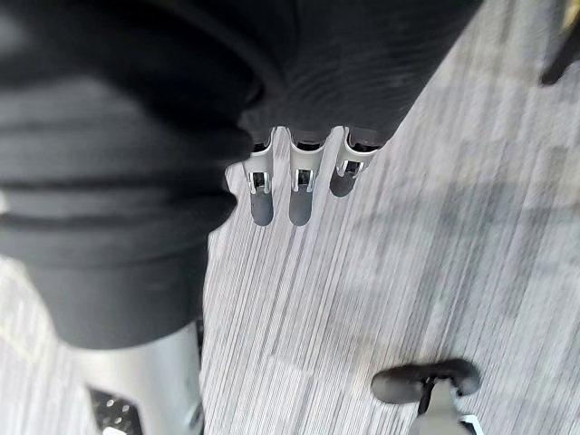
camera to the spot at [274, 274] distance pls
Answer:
The camera depth at the spot at [274, 274] is 596 millimetres.
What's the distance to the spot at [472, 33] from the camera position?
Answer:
The distance from the camera to the spot at [472, 33] comes out to 470 millimetres.
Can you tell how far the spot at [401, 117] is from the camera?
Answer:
In camera coordinates, the spot at [401, 117] has a depth of 89 millimetres.
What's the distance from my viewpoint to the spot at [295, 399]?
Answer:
The distance from the camera to the spot at [295, 399] is 561 millimetres.
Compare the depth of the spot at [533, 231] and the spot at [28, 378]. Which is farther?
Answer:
Of the spot at [533, 231] and the spot at [28, 378], the one with the larger depth is the spot at [28, 378].
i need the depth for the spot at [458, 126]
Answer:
In camera coordinates, the spot at [458, 126] has a depth of 475 millimetres.
